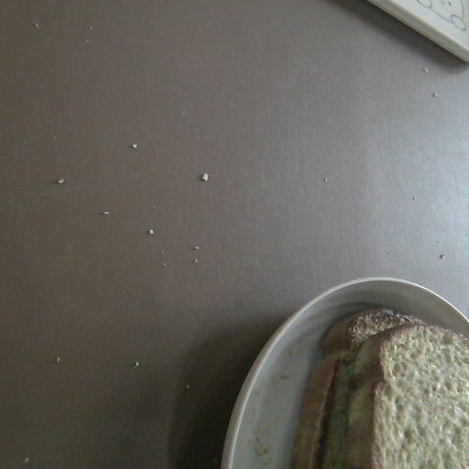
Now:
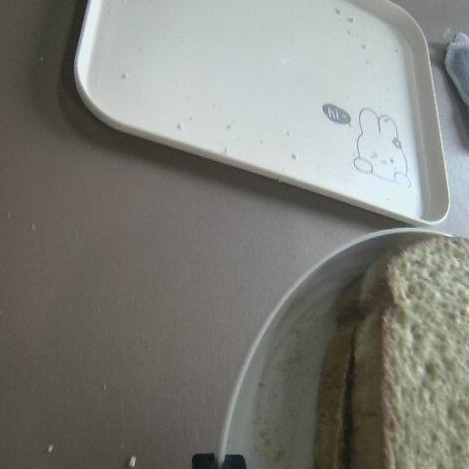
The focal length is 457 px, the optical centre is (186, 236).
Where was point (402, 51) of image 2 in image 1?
out of view
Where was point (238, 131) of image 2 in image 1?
out of view
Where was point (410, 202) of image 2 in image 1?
[465, 41]
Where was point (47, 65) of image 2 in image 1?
out of view
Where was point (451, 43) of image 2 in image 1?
out of view
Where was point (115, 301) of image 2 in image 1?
[192, 49]
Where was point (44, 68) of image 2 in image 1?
out of view
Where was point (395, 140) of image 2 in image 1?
out of view
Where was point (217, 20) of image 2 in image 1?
out of view
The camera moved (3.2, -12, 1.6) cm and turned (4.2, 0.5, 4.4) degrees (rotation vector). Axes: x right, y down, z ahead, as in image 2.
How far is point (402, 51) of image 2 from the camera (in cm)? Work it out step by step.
In image 1: out of view, so can't triangulate
Estimated depth ≈ 42.7 cm
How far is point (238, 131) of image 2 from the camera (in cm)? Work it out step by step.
In image 1: out of view, so can't triangulate
Estimated depth ≈ 31.4 cm
